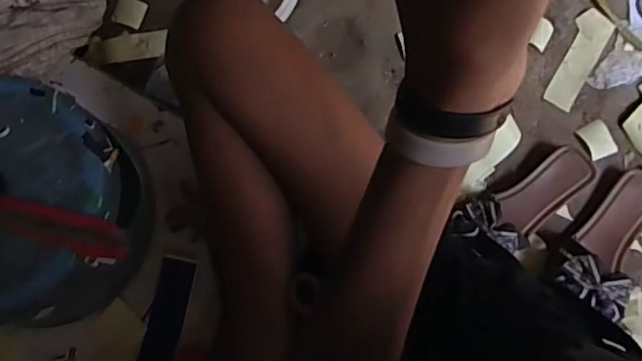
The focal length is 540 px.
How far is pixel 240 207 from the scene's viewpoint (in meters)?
0.535

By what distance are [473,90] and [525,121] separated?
62.6 cm

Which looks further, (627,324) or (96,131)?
(627,324)

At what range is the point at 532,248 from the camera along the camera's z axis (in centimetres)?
77.0

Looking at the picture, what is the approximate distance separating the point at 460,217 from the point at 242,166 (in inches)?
13.13

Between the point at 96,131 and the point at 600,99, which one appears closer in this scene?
the point at 96,131

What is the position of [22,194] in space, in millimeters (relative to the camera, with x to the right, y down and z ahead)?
(-277, 13, 486)

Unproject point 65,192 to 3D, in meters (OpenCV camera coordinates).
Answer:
(-0.238, 0.011, 0.490)

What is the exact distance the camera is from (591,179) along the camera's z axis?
0.763m

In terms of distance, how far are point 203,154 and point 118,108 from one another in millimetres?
208

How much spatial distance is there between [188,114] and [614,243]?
57.8 centimetres

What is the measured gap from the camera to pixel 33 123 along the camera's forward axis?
1.626 feet

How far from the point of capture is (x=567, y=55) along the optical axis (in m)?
0.827

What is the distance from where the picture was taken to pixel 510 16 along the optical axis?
20.3 centimetres

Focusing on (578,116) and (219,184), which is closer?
(219,184)

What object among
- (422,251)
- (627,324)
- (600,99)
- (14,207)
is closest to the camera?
(422,251)

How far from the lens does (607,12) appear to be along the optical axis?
32.94 inches

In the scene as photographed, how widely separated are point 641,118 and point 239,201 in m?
0.605

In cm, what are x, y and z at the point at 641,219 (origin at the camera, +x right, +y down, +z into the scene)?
(42.4, 4.9, 76.5)

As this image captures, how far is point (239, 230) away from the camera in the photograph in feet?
1.772

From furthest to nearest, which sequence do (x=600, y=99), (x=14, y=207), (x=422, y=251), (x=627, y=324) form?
(x=600, y=99), (x=627, y=324), (x=14, y=207), (x=422, y=251)

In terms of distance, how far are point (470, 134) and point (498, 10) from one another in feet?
0.197

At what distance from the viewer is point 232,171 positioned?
1.730 feet
